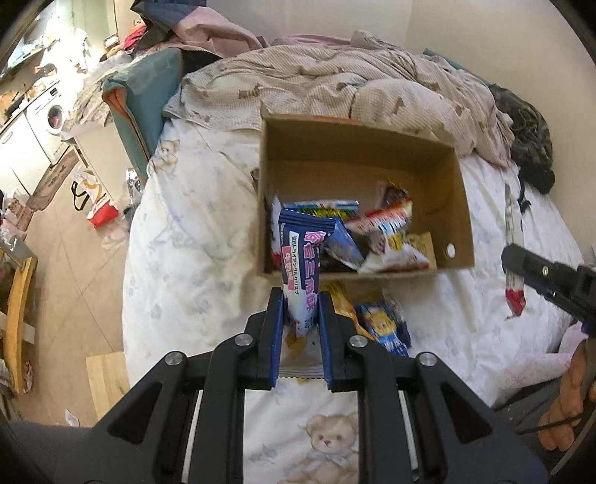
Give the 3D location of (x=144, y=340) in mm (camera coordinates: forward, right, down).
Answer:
(235, -209, 137)

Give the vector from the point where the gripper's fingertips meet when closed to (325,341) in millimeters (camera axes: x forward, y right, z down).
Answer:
(-49, 10, 4)

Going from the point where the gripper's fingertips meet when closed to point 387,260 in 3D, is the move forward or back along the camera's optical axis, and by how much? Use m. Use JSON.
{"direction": "forward", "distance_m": 0.115}

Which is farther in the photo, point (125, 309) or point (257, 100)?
point (257, 100)

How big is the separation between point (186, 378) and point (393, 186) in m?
0.369

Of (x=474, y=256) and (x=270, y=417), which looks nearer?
(x=270, y=417)

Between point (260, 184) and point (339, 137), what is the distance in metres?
0.132

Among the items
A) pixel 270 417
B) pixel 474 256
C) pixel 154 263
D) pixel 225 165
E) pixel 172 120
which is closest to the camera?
pixel 270 417

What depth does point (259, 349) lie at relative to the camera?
2.97 inches

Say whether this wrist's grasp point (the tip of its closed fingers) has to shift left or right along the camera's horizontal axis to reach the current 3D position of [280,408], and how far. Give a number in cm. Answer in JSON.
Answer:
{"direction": "left", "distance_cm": 2.2}

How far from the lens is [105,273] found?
2.432 feet

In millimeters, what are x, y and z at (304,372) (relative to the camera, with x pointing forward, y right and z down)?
(110, 3, 73)

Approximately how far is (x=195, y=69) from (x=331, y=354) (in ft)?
3.255

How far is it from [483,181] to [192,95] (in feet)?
2.896

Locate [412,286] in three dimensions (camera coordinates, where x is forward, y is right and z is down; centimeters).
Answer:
(31.1, 17.1, 7.2)

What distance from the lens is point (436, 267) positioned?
0.958 ft

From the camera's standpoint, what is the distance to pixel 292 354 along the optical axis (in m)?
0.109

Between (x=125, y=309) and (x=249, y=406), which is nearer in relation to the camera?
(x=249, y=406)

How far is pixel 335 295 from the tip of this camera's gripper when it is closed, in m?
0.124

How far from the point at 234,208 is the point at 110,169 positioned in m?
0.728

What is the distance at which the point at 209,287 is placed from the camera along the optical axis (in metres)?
0.285

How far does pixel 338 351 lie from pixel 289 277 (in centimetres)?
4.4

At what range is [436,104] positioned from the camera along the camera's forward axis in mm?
408

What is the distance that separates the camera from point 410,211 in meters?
0.278

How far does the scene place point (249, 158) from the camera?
1.468 ft

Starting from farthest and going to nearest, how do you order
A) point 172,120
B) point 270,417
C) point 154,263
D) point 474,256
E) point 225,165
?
point 172,120 → point 225,165 → point 154,263 → point 474,256 → point 270,417

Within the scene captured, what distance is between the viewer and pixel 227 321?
26.2cm
